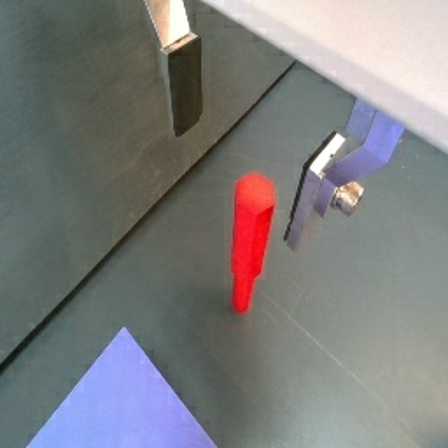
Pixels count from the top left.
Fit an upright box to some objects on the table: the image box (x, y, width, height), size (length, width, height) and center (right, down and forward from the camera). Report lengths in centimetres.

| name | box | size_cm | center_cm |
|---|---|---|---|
| red plastic peg | [231, 172, 44, 141] | [2.0, 2.0, 10.2] | [1.5, 1.9, 18.3] |

